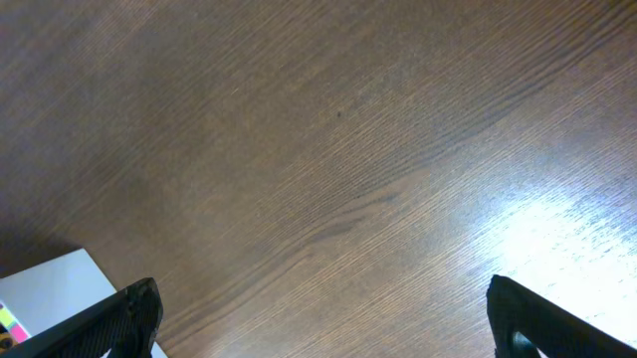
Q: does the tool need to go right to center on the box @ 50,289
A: nope
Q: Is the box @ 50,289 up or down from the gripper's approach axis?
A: down
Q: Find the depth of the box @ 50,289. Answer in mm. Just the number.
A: 277
